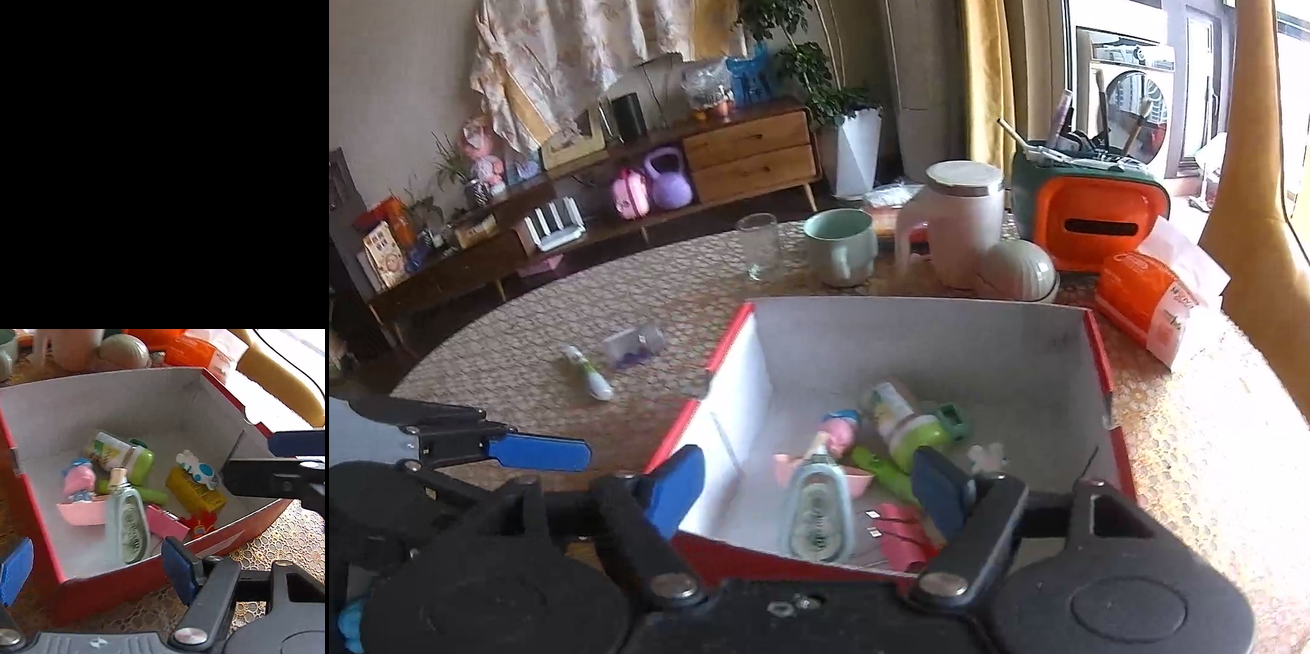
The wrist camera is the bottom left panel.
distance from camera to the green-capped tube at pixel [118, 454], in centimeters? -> 34.7 cm
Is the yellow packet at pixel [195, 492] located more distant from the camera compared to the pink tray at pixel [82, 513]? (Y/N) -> Y
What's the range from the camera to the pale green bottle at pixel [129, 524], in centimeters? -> 28.5 cm
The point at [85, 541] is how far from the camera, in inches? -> 12.3 in
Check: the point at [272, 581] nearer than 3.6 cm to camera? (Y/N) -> N
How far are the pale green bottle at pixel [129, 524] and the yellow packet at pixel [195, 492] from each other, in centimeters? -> 10.3 cm
